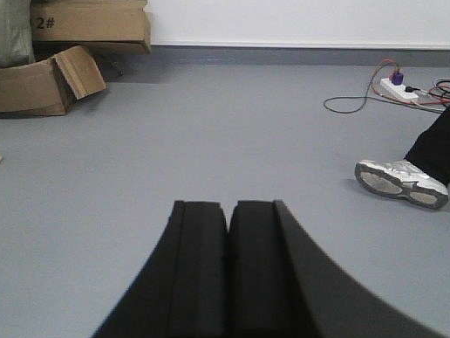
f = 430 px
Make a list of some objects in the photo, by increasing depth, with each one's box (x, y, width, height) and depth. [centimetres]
white sneaker: [355, 160, 93, 50]; 140.6 cm
white power strip: [380, 78, 38, 23]; 207.2 cm

